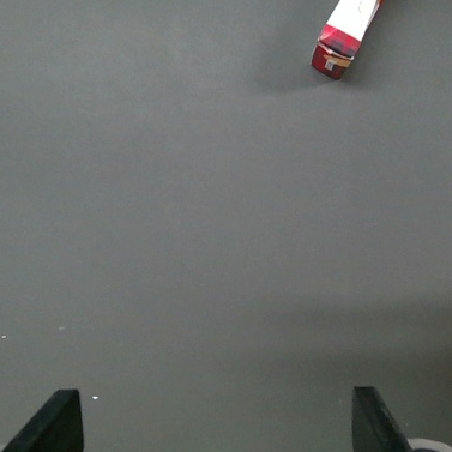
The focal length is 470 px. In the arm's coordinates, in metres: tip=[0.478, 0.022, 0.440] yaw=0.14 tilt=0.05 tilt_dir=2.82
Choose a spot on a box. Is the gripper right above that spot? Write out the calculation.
Box: pixel (360, 11)
Going straight down, the gripper lands at: (252, 235)
Offset right in the picture ≈ 0.112 m
Offset up in the picture ≈ 0.234 m
Picture right, in the arm's axes = (cos(yaw), sin(yaw)) = (cos(0.14), sin(0.14)) = (0.990, 0.140)
Picture up, in the arm's axes = (-sin(yaw), cos(yaw)) = (-0.140, 0.990)
Move = offset right · picture right + offset up · picture up = 0.112 · (0.990, 0.140) + 0.234 · (-0.140, 0.990) = (0.078, 0.247) m
Goal = tip + move = (0.478, 0.022) + (0.078, 0.247) = (0.556, 0.269) m
Distance to move = √(0.078² + 0.247²) = 0.259 m
Lined up (within 0.02 m)? 0.259 ≥ 0.02, so no
